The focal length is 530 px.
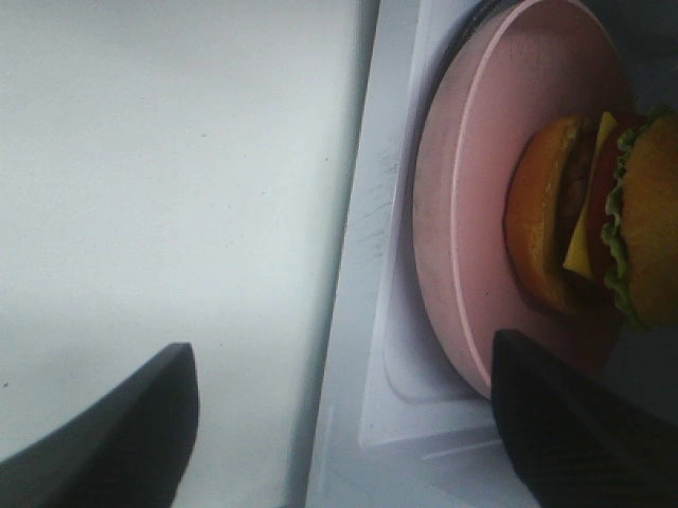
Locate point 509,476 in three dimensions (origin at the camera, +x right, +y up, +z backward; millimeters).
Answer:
(72, -103, -228)

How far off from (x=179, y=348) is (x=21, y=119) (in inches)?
4.63

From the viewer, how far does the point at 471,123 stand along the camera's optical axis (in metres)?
0.257

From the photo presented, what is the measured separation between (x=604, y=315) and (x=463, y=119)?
0.171m

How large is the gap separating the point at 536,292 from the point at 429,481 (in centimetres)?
12.2

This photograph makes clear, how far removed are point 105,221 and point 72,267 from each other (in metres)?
0.020

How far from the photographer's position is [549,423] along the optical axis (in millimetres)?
95

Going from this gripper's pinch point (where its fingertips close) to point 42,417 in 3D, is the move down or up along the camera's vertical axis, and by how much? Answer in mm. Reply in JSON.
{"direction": "down", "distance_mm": 25}

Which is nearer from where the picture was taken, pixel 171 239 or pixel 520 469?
pixel 520 469

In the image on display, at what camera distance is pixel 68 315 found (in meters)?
0.190

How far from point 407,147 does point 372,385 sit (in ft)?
0.344

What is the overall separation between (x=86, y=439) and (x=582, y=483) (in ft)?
0.247

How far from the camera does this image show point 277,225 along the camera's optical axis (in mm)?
247

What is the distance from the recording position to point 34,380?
0.185 m

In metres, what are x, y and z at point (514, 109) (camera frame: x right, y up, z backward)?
(0.091, 0.066, -0.279)

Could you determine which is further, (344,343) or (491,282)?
(491,282)

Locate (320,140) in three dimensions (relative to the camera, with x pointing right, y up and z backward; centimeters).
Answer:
(-1.0, 4.7, -26.1)

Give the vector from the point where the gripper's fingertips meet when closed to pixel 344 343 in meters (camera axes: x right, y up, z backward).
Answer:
(-0.003, -0.010, -0.120)

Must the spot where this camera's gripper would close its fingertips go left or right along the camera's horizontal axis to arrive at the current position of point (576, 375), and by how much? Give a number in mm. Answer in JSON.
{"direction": "right", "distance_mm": 38}

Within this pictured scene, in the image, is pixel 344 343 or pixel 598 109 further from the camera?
pixel 598 109

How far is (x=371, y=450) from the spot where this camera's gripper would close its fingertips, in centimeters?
12.2

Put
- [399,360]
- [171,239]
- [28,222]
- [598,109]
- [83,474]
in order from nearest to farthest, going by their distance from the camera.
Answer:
[83,474] < [28,222] < [171,239] < [399,360] < [598,109]

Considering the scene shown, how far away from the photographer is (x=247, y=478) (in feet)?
0.812

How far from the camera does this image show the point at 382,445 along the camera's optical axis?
23.5cm

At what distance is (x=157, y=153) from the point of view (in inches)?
8.21

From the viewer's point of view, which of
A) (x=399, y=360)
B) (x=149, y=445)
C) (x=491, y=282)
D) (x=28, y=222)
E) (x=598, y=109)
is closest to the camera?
(x=149, y=445)

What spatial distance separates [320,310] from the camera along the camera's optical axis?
10.54 inches
